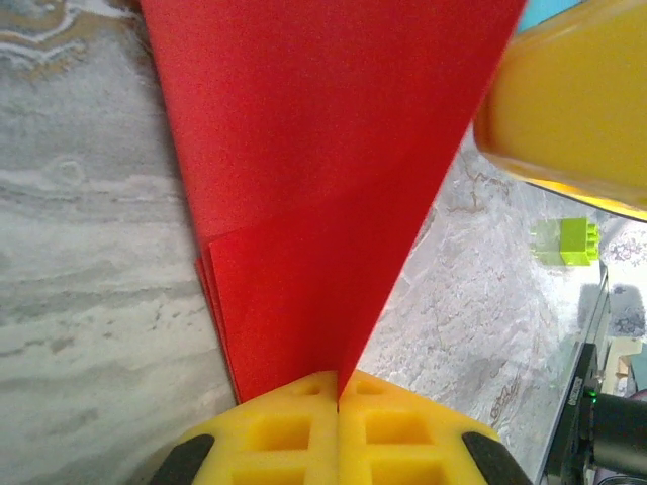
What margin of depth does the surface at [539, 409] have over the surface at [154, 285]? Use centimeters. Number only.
20.1
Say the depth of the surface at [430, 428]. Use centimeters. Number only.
6.5
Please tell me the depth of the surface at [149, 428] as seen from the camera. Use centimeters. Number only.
6.8
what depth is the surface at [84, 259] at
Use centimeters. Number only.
6.1
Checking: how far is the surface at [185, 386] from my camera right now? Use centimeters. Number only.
7.4
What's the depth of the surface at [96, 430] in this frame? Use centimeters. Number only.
6.2
